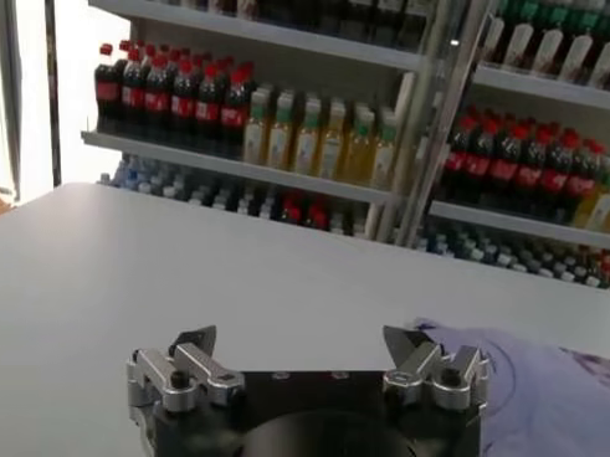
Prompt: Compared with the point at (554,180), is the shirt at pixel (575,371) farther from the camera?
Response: No

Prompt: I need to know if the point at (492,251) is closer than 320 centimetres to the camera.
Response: Yes

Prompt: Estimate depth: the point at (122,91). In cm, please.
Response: Approx. 109.6 centimetres

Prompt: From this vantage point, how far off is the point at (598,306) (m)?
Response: Approx. 0.616 metres

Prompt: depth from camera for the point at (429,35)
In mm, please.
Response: Approx. 1061 millimetres

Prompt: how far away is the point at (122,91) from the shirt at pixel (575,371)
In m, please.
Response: Approx. 1.154 metres

